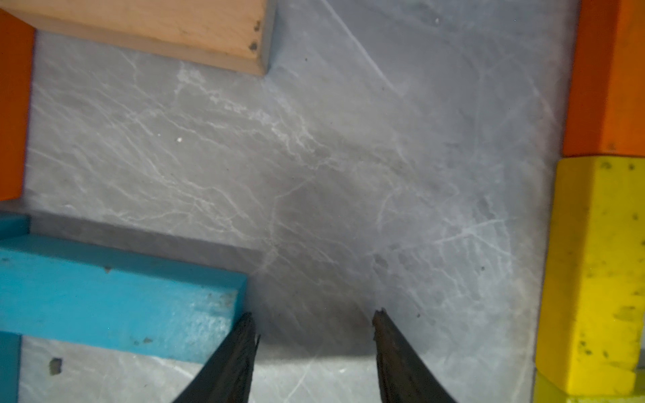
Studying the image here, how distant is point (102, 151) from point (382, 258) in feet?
0.407

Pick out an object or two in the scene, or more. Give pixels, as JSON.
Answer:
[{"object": "yellow plank", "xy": [593, 272]}]

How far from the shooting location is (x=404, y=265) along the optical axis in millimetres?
100

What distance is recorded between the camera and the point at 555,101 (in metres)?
0.097

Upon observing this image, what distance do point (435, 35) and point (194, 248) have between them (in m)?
0.131

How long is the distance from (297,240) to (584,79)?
132 mm

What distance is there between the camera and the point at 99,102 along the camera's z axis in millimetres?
91

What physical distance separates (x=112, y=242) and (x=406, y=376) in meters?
0.119

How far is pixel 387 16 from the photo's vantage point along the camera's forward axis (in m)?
0.092

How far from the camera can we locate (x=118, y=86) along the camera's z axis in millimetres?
90

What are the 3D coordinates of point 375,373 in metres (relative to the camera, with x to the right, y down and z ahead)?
(0.028, 0.075, 0.104)

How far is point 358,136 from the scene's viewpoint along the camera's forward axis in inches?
3.75

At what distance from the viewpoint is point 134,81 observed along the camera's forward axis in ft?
0.297

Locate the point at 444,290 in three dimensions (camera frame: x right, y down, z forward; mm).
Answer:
(58, 39, 102)

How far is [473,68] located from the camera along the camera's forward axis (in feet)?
0.312
